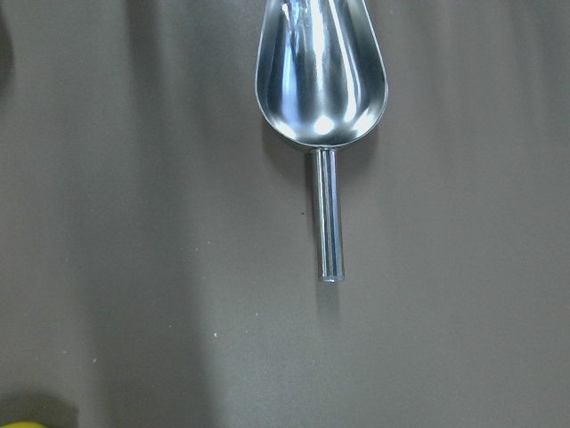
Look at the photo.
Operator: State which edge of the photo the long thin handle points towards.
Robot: Towards the bottom edge
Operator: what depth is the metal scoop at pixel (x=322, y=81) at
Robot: 0.317 meters.
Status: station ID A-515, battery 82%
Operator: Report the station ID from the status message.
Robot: The station ID is A-515.
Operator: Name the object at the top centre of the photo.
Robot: It is a shiny metal scoop.
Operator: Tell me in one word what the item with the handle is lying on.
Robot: Surface
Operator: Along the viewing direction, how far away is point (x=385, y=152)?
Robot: Looks like 0.344 meters.
